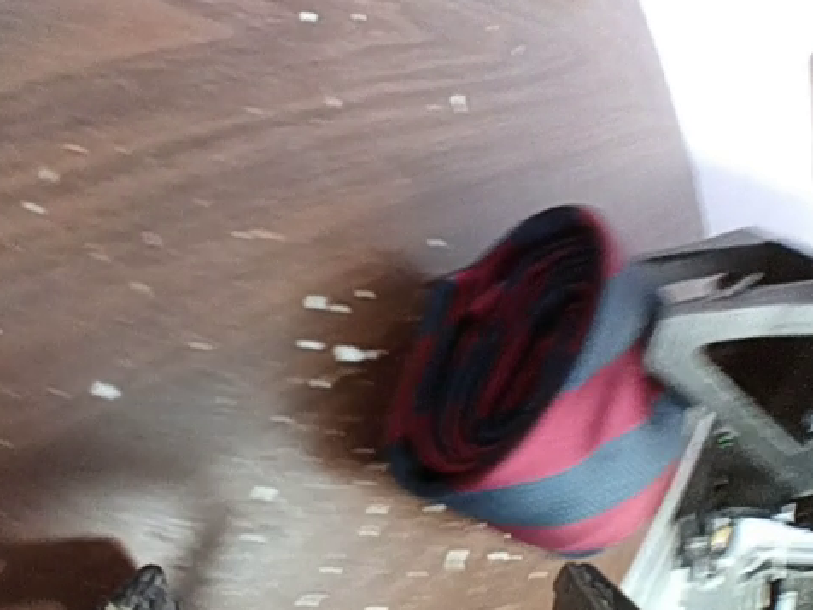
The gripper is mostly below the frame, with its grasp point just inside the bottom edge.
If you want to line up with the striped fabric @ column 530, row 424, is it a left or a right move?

right

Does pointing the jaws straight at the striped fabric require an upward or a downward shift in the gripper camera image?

up

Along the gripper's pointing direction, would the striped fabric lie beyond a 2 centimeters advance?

Yes.

